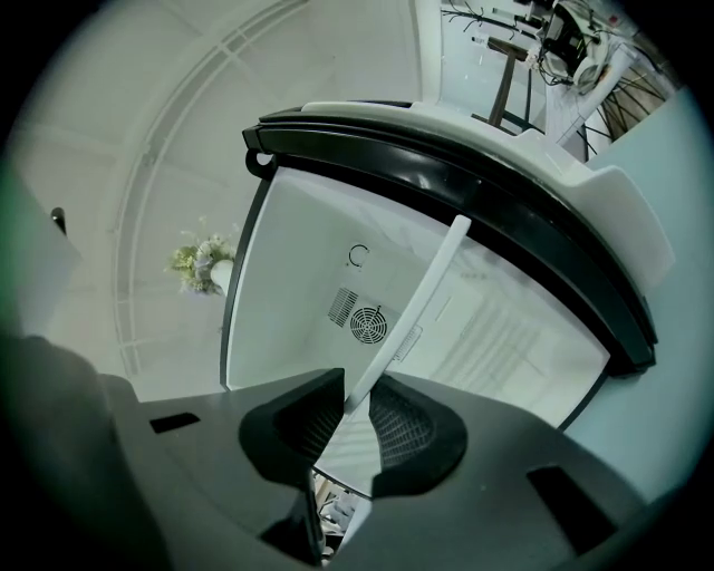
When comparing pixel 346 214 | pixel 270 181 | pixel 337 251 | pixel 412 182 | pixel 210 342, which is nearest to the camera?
pixel 412 182

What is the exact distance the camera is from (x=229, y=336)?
20.8 cm

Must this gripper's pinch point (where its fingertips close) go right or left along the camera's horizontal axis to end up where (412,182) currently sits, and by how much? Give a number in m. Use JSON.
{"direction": "right", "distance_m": 0.038}

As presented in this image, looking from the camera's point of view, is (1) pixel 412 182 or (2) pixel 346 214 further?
(2) pixel 346 214

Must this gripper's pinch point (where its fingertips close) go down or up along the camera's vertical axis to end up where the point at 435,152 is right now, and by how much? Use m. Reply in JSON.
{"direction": "up", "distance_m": 0.123}

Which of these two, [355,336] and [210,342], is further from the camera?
[210,342]

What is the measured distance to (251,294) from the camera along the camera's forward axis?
0.204 m

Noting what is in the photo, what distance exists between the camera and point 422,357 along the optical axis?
0.313m

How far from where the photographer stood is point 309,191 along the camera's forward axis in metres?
0.166

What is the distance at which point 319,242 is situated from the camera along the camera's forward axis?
0.876ft

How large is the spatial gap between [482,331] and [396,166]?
316 millimetres

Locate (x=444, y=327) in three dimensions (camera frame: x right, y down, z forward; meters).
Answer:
(0.163, 0.080, 0.294)

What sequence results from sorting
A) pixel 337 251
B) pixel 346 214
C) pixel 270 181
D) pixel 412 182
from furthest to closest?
pixel 337 251
pixel 346 214
pixel 270 181
pixel 412 182

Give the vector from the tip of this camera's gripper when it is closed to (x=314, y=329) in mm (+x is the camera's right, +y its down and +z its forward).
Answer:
(-100, 55, 287)

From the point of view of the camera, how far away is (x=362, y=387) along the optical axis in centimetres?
9.5

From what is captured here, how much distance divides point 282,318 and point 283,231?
15.9cm

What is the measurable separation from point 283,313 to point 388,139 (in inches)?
11.18

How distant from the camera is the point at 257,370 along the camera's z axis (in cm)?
27.8

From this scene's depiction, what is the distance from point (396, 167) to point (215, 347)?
3061mm

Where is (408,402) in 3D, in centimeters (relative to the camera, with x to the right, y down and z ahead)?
(2.3, 5.3, 6.6)

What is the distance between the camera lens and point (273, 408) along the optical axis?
5.4 centimetres

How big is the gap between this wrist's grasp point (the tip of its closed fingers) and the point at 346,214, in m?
0.185

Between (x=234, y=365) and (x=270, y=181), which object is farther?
(x=234, y=365)

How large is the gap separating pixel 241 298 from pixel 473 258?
0.827 ft

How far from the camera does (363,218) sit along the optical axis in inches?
7.30

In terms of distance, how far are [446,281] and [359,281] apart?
0.549 feet

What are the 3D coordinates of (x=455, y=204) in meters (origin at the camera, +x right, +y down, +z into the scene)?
(0.055, -0.046, 0.083)
